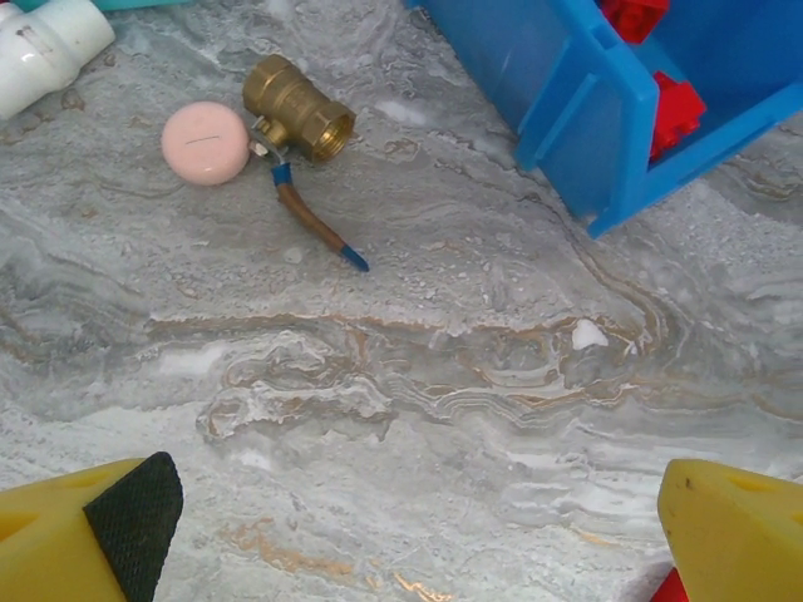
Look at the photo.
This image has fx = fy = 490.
Considering only the image's vertical axis, the way the pink disc lies from the red lego @ (634,19) is down.
Measured against the pink disc, the red lego @ (634,19) falls to the right in the image.
